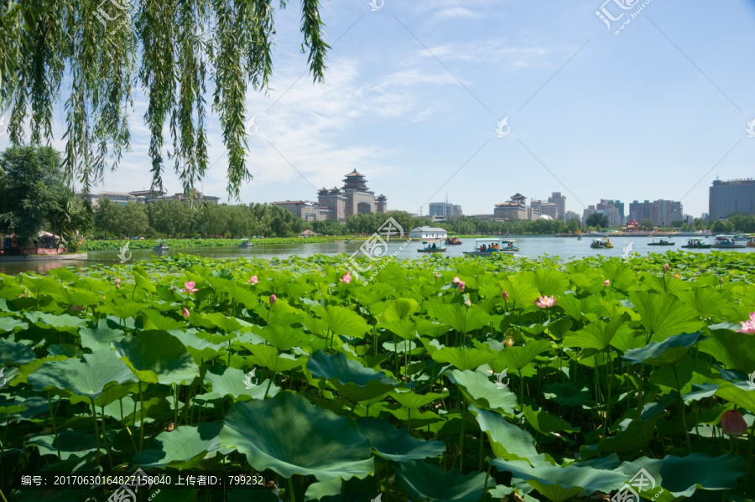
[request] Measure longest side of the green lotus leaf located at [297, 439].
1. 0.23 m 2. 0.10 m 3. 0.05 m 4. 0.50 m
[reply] 4.
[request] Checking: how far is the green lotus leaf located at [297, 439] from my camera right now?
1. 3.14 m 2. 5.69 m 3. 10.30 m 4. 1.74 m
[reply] 4.
